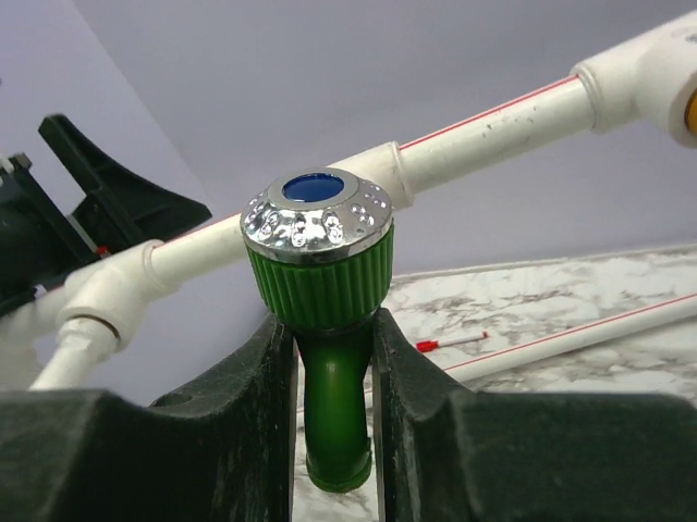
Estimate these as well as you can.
In image terms, is the white red-striped pipe @ (496, 114) left of the end effector? Return JSON. Answer: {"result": false}
my fingertips and the white tee fitting @ (383, 168): how far apart? Measure in cm. Return JSON. Answer: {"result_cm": 8.4}
the depth at the white red-striped pipe @ (496, 114)? Measure in cm. Return JSON. Answer: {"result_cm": 19.3}
